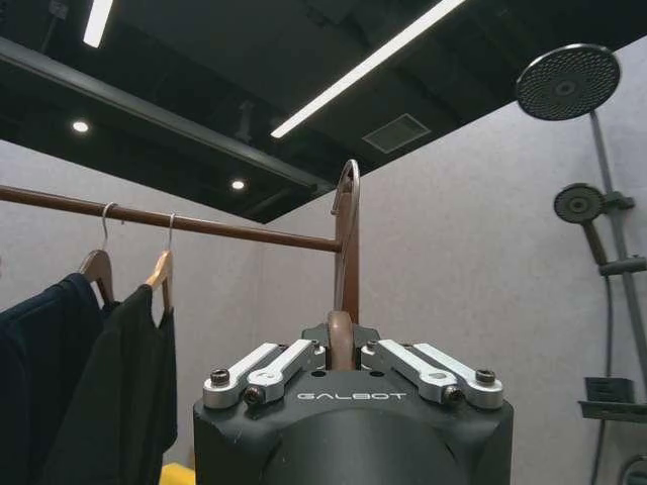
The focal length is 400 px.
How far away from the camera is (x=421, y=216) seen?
1708 millimetres

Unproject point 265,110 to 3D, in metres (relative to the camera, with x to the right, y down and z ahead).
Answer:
(-0.598, -1.498, 4.406)

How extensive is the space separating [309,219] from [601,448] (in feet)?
5.655

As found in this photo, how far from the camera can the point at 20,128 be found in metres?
4.441

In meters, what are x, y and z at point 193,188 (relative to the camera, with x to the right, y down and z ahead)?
(-1.792, -0.807, 5.650)

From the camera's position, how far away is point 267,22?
3022 millimetres

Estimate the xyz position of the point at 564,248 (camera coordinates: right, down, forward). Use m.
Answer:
(0.772, 0.010, 1.234)

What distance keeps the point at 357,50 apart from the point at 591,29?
1830mm

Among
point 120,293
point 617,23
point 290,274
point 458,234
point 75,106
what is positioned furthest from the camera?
point 75,106

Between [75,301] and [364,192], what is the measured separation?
158.4cm

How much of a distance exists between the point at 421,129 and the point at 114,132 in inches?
152.50

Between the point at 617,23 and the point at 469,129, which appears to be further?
the point at 617,23

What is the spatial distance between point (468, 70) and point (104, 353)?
366.7 centimetres

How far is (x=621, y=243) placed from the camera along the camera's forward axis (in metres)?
1.089

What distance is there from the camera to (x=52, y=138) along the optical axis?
461.8 centimetres

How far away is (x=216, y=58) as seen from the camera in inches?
131.97

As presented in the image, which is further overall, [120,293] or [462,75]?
[462,75]

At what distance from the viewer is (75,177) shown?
6.944 ft

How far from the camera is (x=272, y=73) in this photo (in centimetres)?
344.6

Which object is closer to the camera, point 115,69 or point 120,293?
point 120,293

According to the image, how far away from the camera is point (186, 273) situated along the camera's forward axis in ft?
7.858

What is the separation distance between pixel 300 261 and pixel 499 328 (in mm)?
1266

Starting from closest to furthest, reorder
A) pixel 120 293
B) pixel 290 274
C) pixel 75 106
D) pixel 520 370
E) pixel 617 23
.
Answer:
pixel 520 370
pixel 120 293
pixel 290 274
pixel 617 23
pixel 75 106
